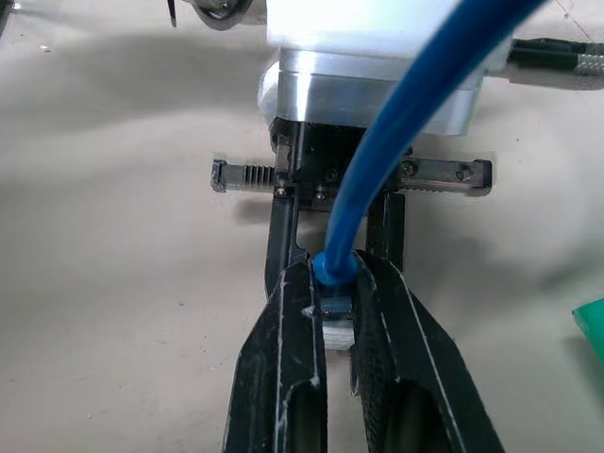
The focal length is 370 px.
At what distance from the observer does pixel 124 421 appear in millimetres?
121

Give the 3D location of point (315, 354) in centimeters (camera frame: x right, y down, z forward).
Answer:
(0.3, 2.1, 6.2)

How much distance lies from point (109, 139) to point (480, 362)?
18.7 cm

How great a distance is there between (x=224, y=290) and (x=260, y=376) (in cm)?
8.5

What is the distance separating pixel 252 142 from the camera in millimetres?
177

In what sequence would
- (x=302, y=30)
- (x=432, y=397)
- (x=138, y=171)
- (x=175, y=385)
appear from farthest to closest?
(x=138, y=171) → (x=175, y=385) → (x=302, y=30) → (x=432, y=397)

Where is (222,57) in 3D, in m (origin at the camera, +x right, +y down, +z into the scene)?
(-0.042, -0.095, 0.208)

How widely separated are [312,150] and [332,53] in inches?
1.38

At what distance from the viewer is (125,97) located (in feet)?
0.64

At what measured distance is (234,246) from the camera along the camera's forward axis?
15.1 cm

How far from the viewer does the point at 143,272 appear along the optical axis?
0.15 metres

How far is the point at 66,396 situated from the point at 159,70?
0.17 meters

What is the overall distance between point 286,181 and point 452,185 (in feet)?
0.19

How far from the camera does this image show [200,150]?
17.6cm

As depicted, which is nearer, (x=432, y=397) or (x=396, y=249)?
(x=432, y=397)

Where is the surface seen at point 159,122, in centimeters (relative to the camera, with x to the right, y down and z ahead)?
(-6.9, -5.2, 18.6)

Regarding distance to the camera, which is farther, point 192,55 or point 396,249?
point 192,55

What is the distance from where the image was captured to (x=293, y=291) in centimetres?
7.5

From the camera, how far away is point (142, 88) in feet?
0.65

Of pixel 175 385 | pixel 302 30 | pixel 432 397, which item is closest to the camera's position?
pixel 432 397

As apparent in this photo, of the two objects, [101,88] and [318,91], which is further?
[101,88]

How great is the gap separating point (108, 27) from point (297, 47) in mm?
205

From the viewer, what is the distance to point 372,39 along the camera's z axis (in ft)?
0.25
